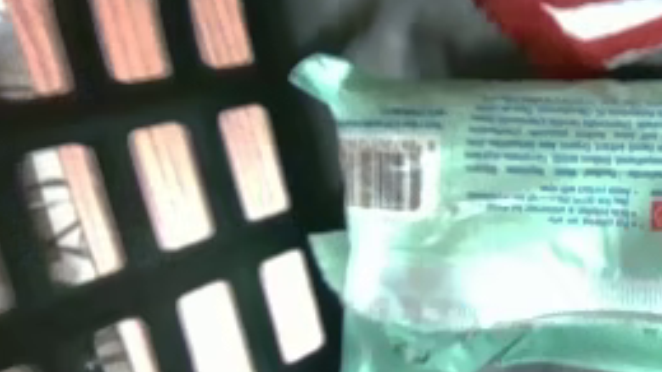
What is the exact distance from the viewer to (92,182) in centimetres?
17.5

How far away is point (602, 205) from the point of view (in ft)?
0.47

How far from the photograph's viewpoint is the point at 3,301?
0.16m

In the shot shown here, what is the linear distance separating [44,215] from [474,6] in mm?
96

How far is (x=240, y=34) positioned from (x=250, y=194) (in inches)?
1.47

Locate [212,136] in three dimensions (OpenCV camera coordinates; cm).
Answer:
(-2.5, -1.1, 19.4)

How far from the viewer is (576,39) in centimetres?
16.6

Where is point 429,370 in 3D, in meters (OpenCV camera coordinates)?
(0.021, 0.040, 0.176)

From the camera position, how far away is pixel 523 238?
15.1cm

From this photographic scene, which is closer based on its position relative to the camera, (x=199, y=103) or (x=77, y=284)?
(x=77, y=284)

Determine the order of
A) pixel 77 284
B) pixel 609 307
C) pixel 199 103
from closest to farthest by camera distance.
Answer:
pixel 609 307, pixel 77 284, pixel 199 103

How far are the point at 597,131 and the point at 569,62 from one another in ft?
0.09

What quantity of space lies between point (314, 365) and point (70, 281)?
0.209ft

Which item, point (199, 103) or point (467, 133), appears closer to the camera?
point (467, 133)

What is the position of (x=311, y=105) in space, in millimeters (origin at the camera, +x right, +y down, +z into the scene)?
(-4, -20, 212)

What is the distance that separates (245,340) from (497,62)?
85 millimetres

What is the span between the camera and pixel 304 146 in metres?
0.21

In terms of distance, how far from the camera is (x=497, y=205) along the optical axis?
0.15 meters

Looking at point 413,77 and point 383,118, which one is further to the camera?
point 413,77

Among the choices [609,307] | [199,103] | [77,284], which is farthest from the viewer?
[199,103]

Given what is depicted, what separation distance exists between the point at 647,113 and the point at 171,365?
110 millimetres

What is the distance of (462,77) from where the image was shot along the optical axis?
18.8 cm

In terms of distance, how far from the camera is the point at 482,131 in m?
0.15
